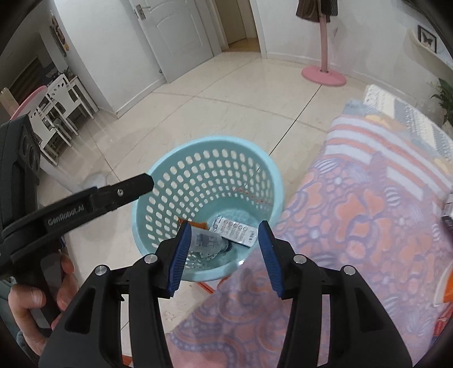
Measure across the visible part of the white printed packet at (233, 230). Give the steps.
Real size ≈ 5.4 cm
Edges: (231, 240), (237, 221)
Size in the image = √((237 - 231)² + (240 - 221)²) = 20 px
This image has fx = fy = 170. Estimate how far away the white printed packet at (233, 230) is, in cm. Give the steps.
Distance = focal length · real size / size in the image = 170 · 5.4 / 20 = 45.9 cm
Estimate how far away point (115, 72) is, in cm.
115.9
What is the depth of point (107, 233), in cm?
70.5
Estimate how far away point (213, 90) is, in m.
1.19
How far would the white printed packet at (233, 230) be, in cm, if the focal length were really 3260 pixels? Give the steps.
Distance = focal length · real size / size in the image = 3260 · 5.4 / 20 = 880.2 cm
